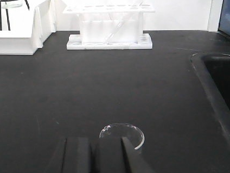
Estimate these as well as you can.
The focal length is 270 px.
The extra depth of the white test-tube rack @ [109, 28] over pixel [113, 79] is 5.8 inches.
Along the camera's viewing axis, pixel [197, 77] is 21.0 inches out.
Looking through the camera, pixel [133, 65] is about 23.1 inches away.
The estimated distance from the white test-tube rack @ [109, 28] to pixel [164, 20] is 7.9 inches.
